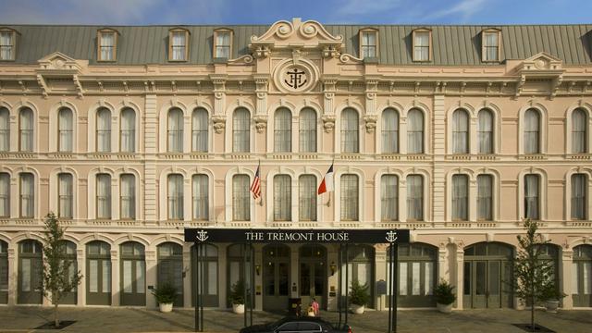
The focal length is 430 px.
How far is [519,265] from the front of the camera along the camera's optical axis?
1998 centimetres

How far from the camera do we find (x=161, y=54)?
24422mm

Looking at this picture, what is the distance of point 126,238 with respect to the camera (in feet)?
76.4

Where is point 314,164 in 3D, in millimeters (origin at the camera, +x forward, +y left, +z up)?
(22938, -1012, 123)

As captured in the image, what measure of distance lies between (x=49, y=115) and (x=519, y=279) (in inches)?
1061

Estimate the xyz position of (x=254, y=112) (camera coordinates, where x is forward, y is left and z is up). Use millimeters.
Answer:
(23156, 2219, 2917)

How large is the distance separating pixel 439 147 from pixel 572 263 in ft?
31.2

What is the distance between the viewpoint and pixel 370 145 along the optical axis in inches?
908

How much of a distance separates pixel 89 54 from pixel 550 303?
28.9 meters

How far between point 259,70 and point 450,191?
12.1 m

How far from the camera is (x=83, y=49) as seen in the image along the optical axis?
24.7 m

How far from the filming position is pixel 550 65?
2253cm

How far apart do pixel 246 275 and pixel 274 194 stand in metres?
4.49

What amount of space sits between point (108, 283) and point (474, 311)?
19770mm

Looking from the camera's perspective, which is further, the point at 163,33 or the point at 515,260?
the point at 163,33

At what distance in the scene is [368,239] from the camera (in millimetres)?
19969

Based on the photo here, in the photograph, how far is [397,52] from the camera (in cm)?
2411

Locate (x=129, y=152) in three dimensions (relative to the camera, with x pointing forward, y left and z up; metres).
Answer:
(23.36, 9.08, 0.78)

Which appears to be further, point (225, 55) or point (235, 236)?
point (225, 55)

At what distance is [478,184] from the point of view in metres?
23.3
